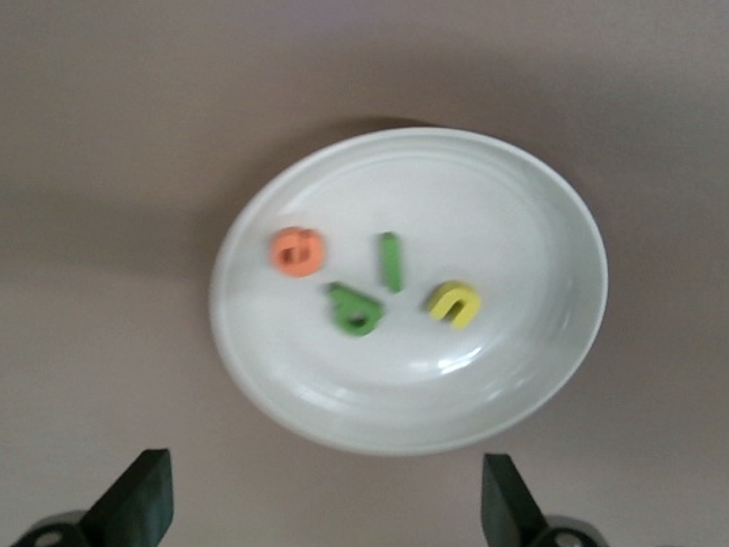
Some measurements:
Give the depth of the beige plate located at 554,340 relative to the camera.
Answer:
11.5 in
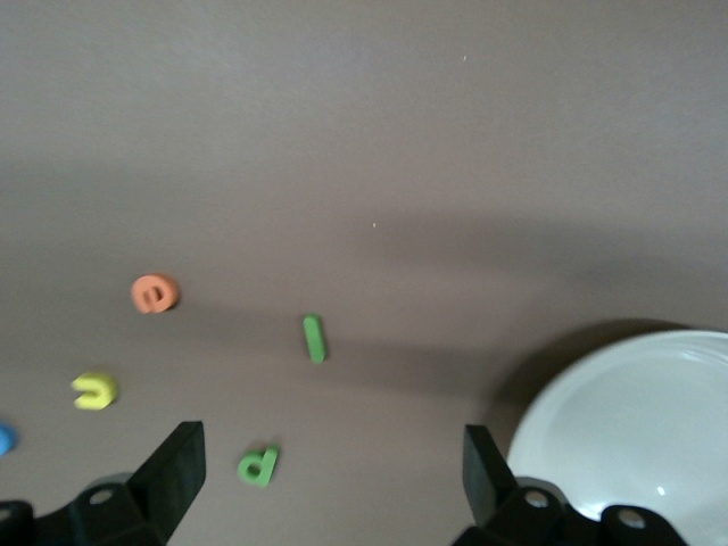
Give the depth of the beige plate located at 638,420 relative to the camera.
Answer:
11.2 in
